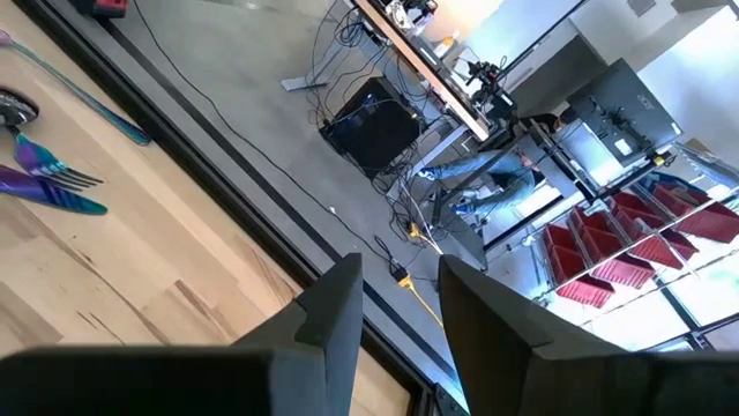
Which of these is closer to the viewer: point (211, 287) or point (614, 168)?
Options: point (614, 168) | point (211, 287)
point (211, 287)
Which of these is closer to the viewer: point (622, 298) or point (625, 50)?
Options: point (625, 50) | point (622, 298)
point (622, 298)
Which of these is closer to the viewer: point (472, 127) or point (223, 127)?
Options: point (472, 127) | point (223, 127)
point (223, 127)
